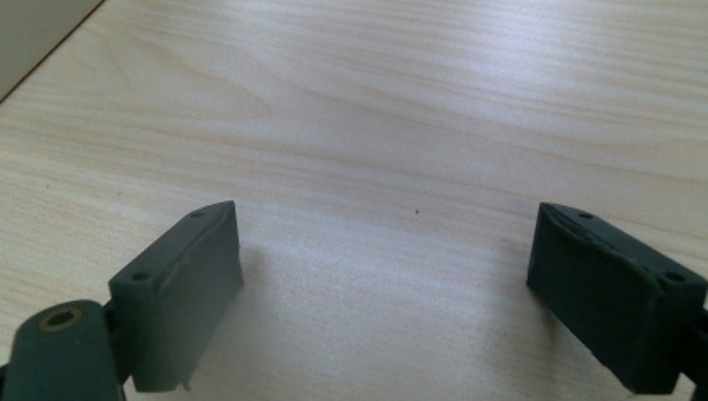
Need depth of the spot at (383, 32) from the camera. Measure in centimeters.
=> 15.4 cm
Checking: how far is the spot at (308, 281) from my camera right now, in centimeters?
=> 10.3 cm
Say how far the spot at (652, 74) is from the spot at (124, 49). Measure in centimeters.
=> 21.4 cm
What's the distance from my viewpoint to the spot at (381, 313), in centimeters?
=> 9.9 cm
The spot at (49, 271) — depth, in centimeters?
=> 10.3 cm
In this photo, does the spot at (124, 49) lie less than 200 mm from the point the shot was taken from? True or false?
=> True
